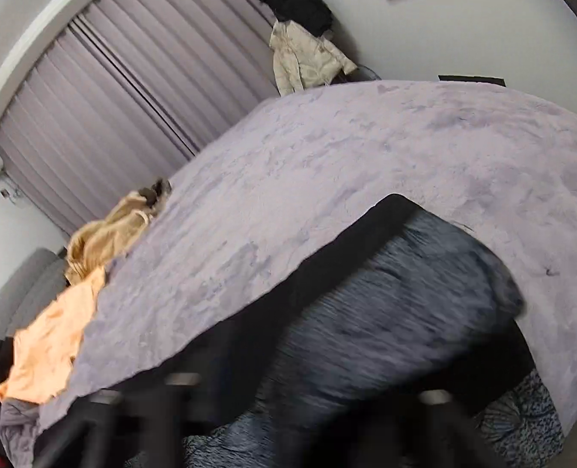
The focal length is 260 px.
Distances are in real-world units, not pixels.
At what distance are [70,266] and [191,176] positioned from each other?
635mm

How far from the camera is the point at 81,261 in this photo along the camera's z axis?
81.1cm

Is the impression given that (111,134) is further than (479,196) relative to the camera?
Yes

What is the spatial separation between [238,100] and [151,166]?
2.573ft

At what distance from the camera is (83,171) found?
1558 mm

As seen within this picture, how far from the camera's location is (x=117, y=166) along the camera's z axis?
5.338 ft

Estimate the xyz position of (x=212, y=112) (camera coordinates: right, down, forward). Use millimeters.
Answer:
(-507, -866, 1655)

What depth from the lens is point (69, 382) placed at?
337mm

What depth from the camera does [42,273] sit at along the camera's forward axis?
4.191 feet

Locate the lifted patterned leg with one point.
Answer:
[383, 313]

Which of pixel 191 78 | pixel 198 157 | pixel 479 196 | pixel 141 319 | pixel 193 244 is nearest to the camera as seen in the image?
pixel 479 196

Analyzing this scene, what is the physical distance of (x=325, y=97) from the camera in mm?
611

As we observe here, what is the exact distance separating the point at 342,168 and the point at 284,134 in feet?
1.021

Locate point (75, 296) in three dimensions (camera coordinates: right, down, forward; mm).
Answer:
(-737, 196, 674)

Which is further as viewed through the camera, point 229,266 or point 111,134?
point 111,134

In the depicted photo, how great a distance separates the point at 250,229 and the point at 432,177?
0.640 feet

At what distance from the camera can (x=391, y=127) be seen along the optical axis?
0.285 meters

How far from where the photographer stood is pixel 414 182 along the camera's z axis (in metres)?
0.190
